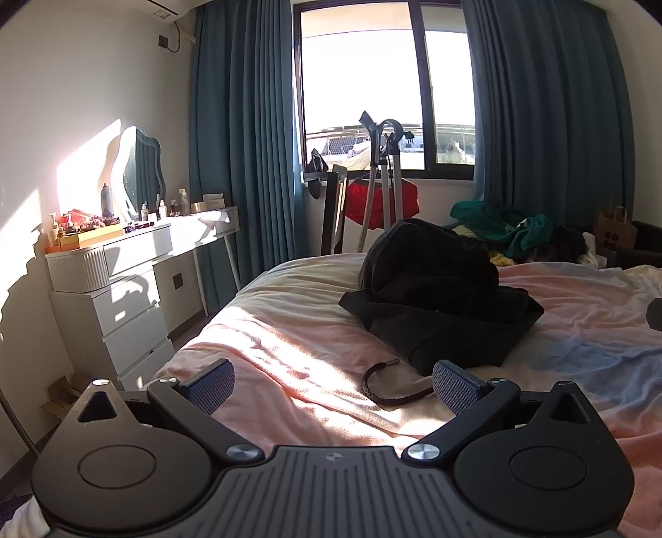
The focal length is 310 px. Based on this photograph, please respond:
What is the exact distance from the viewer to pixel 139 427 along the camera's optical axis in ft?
0.201

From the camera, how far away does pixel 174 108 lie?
1.627 meters

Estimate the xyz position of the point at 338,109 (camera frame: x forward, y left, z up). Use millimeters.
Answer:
(1894, -30, 1232)

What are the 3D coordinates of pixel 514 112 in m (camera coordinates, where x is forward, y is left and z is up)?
(1.405, -1.074, 1.049)

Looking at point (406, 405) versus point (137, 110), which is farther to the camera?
point (137, 110)

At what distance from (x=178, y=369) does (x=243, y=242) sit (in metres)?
1.713

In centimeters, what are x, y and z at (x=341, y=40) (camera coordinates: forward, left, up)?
(169.2, -4.9, 176.9)

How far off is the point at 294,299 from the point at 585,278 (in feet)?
2.381

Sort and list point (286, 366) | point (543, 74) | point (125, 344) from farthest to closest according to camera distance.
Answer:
point (543, 74) → point (125, 344) → point (286, 366)

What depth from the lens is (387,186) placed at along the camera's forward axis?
1407 mm

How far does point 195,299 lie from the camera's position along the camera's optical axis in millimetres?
2040

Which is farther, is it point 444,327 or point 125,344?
point 125,344

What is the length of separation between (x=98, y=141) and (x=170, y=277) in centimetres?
97.3

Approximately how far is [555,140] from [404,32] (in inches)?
48.95

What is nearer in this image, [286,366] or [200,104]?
[286,366]

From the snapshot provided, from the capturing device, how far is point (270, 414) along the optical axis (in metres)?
0.309

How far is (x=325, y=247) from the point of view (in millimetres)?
1199

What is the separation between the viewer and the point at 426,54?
5.153ft

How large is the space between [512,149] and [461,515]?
1.985 meters

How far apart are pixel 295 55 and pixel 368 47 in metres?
0.514

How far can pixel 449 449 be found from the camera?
0.202ft

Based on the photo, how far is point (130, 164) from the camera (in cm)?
133.3

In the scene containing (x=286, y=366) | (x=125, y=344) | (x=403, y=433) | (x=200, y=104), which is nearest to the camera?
(x=403, y=433)
